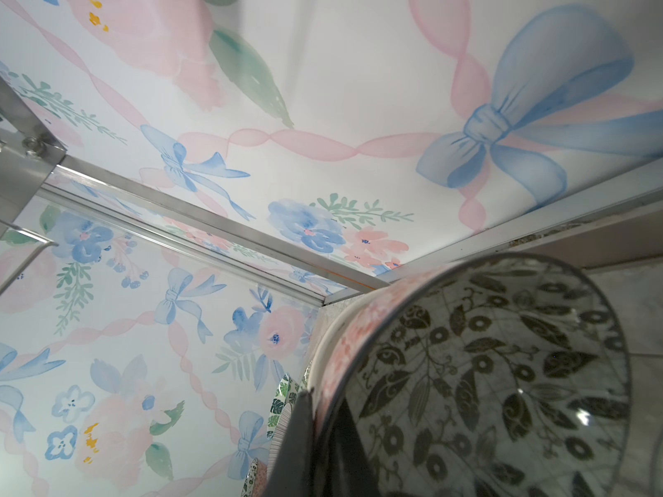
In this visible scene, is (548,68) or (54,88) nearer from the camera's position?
(548,68)

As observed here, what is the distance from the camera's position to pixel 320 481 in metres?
0.063

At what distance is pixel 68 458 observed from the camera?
583 millimetres

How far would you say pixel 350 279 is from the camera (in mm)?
223

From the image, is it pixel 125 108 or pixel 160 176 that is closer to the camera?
pixel 125 108

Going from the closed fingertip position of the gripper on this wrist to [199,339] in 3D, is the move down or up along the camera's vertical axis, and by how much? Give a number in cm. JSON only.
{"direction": "down", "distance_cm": 17.8}

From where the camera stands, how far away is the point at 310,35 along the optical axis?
189 mm

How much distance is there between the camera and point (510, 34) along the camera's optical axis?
0.156m

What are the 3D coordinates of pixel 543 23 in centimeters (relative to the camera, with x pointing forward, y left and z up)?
(14.8, -10.9, 10.9)

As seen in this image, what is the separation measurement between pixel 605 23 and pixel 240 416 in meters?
0.859

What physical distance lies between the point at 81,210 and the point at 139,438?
21.90 inches

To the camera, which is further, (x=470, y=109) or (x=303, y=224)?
(x=303, y=224)

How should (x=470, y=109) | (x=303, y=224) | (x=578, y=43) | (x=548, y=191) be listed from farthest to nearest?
(x=303, y=224) → (x=548, y=191) → (x=470, y=109) → (x=578, y=43)

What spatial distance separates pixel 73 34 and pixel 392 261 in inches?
17.65

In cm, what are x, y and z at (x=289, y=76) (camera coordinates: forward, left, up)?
(22.3, 3.4, 13.0)

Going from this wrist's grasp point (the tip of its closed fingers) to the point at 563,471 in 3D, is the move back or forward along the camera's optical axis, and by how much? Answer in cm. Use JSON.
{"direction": "forward", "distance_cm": 2.3}

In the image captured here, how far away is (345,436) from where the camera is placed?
0.232ft

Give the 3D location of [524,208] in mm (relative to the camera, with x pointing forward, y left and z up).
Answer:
(262, -176, 35)

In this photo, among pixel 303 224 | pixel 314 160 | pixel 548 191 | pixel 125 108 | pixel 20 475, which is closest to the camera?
pixel 548 191

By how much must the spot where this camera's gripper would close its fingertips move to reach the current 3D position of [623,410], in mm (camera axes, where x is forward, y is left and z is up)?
(20, -120, -9)

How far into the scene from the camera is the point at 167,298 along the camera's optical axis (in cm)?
73.5

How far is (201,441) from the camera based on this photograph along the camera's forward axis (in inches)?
26.64

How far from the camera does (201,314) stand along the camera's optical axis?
0.753 m

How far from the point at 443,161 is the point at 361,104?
8.6cm

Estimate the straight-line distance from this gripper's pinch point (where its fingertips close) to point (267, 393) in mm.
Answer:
756

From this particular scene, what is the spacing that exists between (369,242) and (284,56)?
268 millimetres

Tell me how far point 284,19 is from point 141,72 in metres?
0.180
